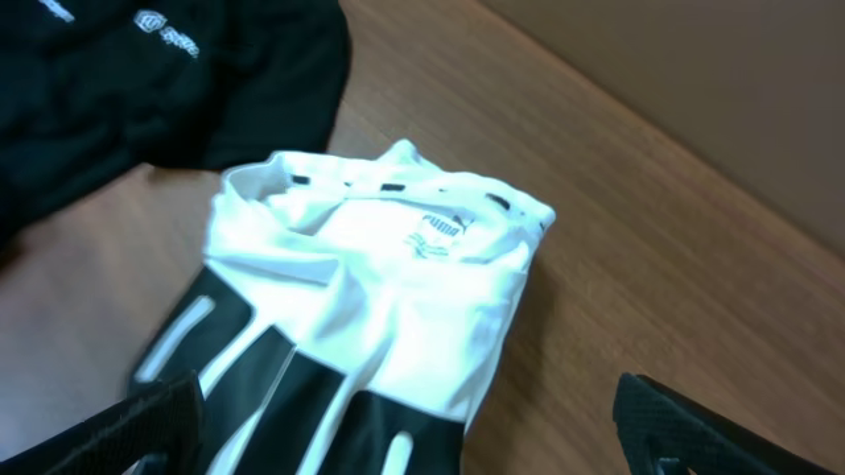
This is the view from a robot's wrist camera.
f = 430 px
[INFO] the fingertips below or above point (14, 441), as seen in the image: above
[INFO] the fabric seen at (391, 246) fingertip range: 4.7 inches
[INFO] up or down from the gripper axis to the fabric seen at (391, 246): down
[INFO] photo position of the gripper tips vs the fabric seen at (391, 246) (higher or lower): lower
